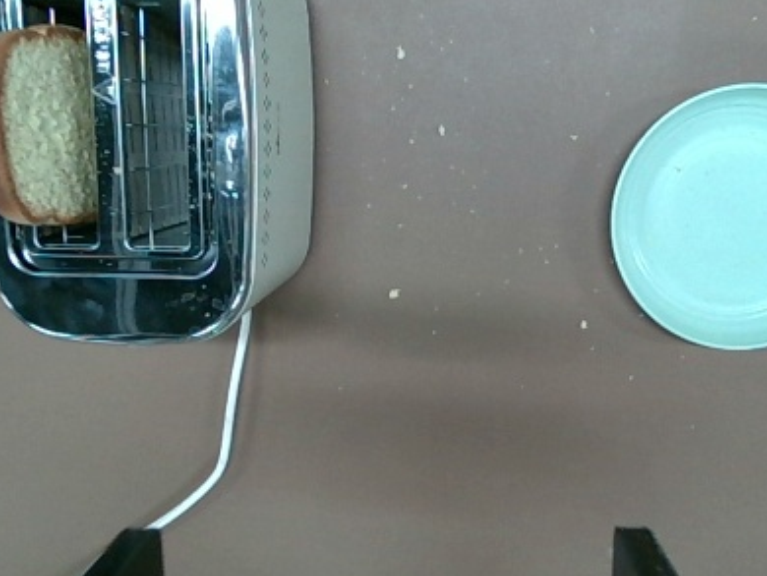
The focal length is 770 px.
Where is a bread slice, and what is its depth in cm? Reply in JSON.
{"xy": [32, 120], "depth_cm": 38.4}
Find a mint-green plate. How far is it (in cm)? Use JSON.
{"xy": [750, 199], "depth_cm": 57.3}
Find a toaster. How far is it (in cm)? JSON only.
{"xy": [193, 22], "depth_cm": 39.7}
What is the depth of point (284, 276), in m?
0.533
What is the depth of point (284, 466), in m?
0.630
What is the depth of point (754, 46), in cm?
56.0
